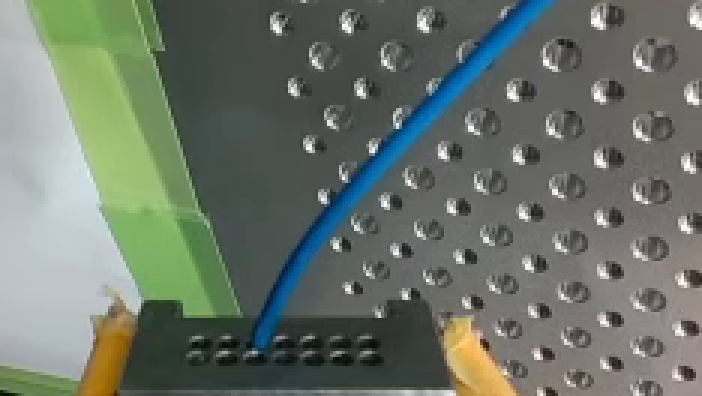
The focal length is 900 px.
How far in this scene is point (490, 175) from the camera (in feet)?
0.83

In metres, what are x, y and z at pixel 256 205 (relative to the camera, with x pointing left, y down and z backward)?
(0.031, 0.002, -0.291)

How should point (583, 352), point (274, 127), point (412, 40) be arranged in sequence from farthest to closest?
point (583, 352) > point (274, 127) > point (412, 40)

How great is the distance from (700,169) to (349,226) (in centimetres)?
10.1

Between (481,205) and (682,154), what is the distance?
0.06 meters

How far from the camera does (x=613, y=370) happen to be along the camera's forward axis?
0.946 ft

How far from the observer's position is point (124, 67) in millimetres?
268

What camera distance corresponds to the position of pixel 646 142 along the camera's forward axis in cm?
22.9

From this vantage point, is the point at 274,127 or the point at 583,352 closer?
the point at 274,127

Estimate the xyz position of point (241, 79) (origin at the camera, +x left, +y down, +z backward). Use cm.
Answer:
(3.1, -3.4, -25.6)

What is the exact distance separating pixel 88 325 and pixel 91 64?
14.8cm

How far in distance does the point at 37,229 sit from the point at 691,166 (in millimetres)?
233

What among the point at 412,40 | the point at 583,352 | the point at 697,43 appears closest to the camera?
the point at 697,43

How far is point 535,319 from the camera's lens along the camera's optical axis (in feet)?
0.93

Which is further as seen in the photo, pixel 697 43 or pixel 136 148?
pixel 136 148

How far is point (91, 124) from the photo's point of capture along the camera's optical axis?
29.0cm

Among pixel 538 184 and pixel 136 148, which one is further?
pixel 136 148

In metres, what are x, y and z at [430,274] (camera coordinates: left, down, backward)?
(-0.025, 0.024, -0.288)

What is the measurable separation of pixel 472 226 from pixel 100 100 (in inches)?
4.78

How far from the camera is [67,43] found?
26.9cm

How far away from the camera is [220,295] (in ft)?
1.08

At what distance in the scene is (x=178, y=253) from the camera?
322 millimetres
